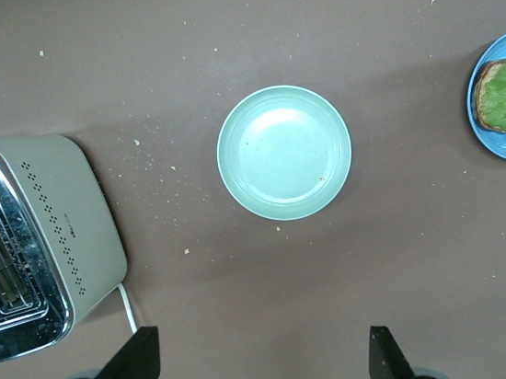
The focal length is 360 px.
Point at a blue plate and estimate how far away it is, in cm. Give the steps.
Position in the image: (283, 142)
Opposite edges: (217, 152), (350, 152)
Size in the image = 350 - 217 = 133 px
True size ≈ 19.8 cm
Depth = focal length · true size / size in the image = 360 · 19.8 / 133 = 53.6 cm
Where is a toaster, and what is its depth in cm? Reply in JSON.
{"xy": [57, 250], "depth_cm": 39.9}
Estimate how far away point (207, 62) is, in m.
0.518
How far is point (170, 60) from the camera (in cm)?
51.5
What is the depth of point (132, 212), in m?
0.555
